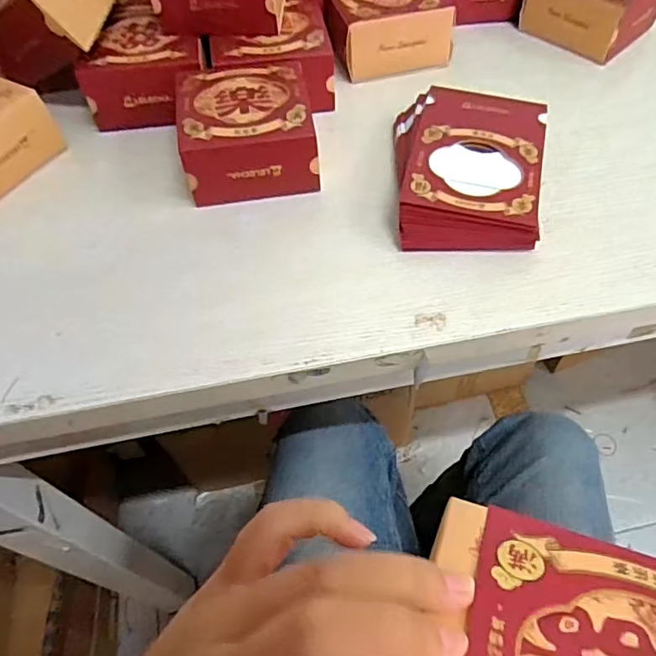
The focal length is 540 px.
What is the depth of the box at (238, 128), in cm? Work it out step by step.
Edges: (176, 137), (316, 137)
Real size ≈ 11.4 cm
Size in the image = 316 − 176 = 140 px
Distance = focal length × real size / size in the image = 540 × 11.4 / 140 = 44.0 cm
